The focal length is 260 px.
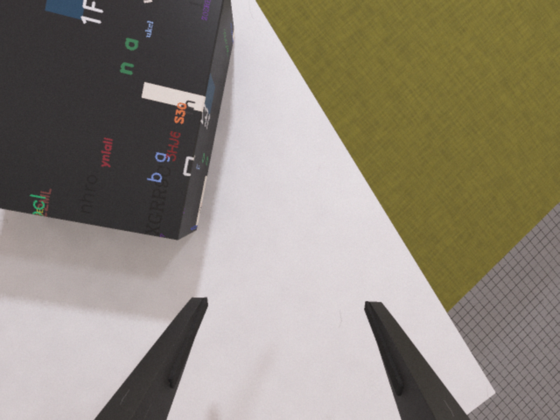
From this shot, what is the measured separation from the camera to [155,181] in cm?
14.1

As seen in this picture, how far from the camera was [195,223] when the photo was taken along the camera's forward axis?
184mm

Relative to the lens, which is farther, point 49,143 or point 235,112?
point 235,112

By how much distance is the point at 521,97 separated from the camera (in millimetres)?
218

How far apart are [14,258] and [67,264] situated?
3.5cm

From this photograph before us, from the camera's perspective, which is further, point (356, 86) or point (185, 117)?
point (356, 86)

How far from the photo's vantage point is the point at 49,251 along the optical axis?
0.184m

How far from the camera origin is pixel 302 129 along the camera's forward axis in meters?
0.199

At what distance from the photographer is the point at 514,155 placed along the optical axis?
219 millimetres

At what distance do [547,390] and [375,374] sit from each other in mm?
1588

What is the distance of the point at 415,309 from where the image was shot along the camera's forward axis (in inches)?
8.41

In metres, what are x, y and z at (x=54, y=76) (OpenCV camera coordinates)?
(-0.115, -0.068, 0.135)

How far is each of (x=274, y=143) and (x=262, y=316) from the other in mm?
132

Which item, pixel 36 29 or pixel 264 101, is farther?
pixel 264 101

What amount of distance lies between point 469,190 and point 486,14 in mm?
142

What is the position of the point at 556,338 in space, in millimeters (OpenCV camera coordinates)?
(1205, 560, 1148)

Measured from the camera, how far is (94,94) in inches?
5.39

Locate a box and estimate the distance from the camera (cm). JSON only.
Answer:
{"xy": [111, 109], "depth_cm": 13.8}
